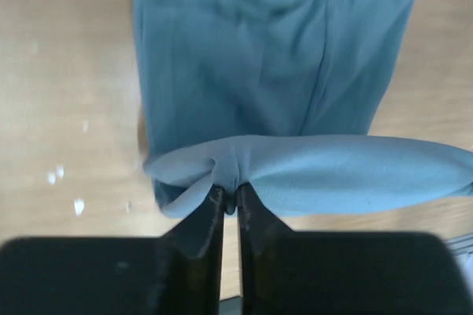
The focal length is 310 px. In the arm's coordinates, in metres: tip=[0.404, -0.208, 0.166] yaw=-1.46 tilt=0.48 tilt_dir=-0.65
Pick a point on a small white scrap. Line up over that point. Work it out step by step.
Small white scrap: pixel (78, 202)
Going straight down, the gripper lands at: (176, 84)
Error right in the picture ≈ -0.107 m
Error up in the picture ≈ -0.112 m
Picture right, in the arm's axes = (cos(yaw), sin(yaw)) = (cos(-1.46), sin(-1.46)) = (0.111, -0.994)
Picture up, in the arm's axes = (-sin(yaw), cos(yaw)) = (0.994, 0.111)
Move = error right * picture right + error up * picture up = -0.107 * (0.111, -0.994) + (-0.112) * (0.994, 0.111) = (-0.123, 0.094) m
New position = tip + move = (0.404, -0.208) + (-0.123, 0.094) = (0.281, -0.114) m
Length of the move = sqrt((-0.123)^2 + 0.094^2) = 0.155 m
Lined up before moving (within 0.02 m)? 0.155 >= 0.02, so no
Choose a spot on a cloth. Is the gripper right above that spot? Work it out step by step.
Cloth: pixel (267, 51)
Going straight down, the gripper lands at: (176, 84)
Error right in the picture ≈ 0.085 m
Error up in the picture ≈ 0.021 m
Picture right, in the arm's axes = (cos(yaw), sin(yaw)) = (cos(-1.46), sin(-1.46)) = (0.111, -0.994)
Picture up, in the arm's axes = (-sin(yaw), cos(yaw)) = (0.994, 0.111)
Move = error right * picture right + error up * picture up = 0.085 * (0.111, -0.994) + 0.021 * (0.994, 0.111) = (0.030, -0.082) m
New position = tip + move = (0.404, -0.208) + (0.030, -0.082) = (0.434, -0.290) m
Length of the move = sqrt(0.030^2 + (-0.082)^2) = 0.087 m
Lined up (within 0.02 m)? 0.087 >= 0.02, so no
